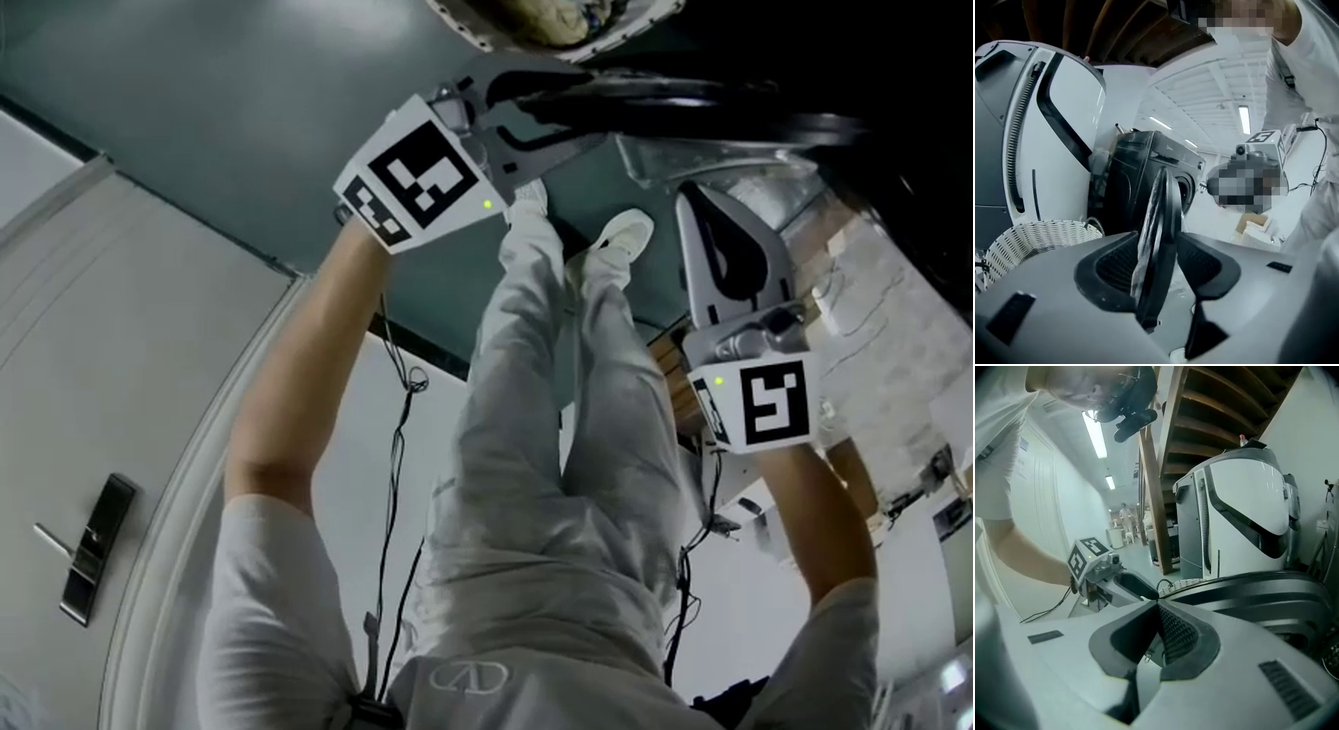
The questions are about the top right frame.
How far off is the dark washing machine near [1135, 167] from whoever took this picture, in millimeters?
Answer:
541 mm
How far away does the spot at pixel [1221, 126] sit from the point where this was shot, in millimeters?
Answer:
3048 mm
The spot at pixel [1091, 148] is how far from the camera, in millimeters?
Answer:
439 mm
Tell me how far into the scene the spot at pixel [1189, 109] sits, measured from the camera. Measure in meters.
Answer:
2.857 m
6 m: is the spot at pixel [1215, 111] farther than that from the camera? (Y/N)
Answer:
N
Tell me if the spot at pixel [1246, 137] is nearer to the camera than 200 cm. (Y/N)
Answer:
N
